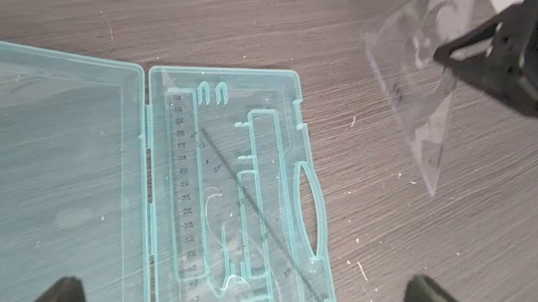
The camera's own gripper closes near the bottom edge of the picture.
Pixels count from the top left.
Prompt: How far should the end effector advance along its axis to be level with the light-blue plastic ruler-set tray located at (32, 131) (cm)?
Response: Roughly 17.6 centimetres ahead of the tips.

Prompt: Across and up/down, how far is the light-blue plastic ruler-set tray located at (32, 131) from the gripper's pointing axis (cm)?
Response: Move the gripper 15.7 centimetres left and 5.9 centimetres down.

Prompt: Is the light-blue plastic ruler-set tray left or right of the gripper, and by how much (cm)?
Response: Around 15.7 centimetres left.

